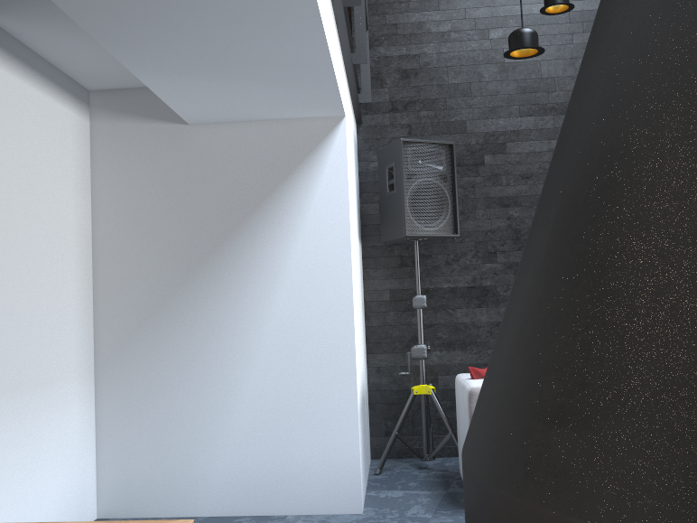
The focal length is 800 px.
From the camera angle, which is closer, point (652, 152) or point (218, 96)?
point (652, 152)

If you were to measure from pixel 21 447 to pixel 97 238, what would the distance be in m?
1.40

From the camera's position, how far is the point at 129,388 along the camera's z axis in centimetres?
457

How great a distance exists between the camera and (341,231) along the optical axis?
15.0 ft

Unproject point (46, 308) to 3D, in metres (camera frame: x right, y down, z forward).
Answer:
(-1.52, 0.24, 3.99)

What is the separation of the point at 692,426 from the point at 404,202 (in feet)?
15.9

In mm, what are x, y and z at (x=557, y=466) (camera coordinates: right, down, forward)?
(192, 189, 748)

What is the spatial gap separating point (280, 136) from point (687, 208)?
4.02 m

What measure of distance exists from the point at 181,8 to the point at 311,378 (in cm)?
231

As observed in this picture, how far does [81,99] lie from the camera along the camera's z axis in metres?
4.57

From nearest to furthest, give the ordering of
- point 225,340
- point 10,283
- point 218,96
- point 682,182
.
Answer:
point 682,182 < point 10,283 < point 218,96 < point 225,340

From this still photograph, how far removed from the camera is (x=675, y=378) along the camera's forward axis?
2.19 feet

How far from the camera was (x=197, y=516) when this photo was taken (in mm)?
4512

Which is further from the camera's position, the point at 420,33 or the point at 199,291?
the point at 420,33

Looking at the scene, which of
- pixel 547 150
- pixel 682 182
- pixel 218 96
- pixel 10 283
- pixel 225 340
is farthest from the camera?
pixel 547 150

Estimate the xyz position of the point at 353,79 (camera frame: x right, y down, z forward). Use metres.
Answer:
(0.03, -1.14, 5.00)

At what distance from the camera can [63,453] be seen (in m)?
4.12

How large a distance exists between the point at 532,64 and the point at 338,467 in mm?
3479

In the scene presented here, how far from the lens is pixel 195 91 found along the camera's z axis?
3.96 m

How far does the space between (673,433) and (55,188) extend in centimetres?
397

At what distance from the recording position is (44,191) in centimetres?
402

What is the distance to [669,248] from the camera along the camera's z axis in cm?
72
